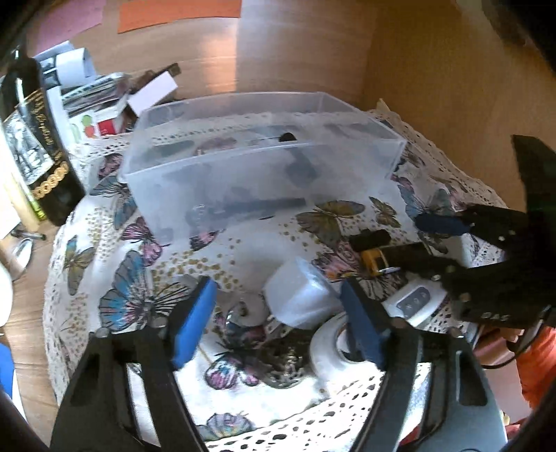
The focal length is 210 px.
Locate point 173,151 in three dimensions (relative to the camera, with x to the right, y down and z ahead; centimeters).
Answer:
(-14.1, -10.0, 25.2)

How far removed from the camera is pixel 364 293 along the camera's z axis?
8.9 cm

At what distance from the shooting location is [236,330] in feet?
0.403

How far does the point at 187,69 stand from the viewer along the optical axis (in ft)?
0.868

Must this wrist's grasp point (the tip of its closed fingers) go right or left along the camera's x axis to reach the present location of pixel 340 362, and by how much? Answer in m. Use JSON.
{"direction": "right", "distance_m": 0.031}

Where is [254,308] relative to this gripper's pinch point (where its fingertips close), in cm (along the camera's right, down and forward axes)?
(-1.6, 2.1, 0.4)

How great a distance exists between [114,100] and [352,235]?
321 millimetres

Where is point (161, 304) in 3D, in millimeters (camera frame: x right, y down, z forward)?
(-81, 55, 125)

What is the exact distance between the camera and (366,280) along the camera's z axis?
15.5cm

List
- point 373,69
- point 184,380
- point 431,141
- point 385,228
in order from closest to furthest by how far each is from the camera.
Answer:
point 184,380, point 385,228, point 431,141, point 373,69

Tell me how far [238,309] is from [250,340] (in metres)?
0.023

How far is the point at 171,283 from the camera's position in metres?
0.137

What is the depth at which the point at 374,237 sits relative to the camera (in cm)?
18.1

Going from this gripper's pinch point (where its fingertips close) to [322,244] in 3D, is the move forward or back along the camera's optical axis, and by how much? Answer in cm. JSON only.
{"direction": "forward", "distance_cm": 4.6}

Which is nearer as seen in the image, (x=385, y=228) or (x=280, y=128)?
(x=385, y=228)

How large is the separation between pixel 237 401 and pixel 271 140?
0.301 metres

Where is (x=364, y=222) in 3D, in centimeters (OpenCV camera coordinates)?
(8.4, -0.3, 19.7)

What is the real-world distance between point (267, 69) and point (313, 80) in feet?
0.365

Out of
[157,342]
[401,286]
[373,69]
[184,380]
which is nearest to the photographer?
[157,342]

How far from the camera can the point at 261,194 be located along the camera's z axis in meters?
0.166

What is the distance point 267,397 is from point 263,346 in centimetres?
3.4

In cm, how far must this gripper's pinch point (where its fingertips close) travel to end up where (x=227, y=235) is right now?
6.3

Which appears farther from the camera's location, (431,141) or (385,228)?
(431,141)

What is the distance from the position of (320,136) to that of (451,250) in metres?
0.251

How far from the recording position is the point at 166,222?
0.470 ft

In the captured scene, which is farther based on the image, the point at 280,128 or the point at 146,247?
the point at 280,128

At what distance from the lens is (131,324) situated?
0.361 ft
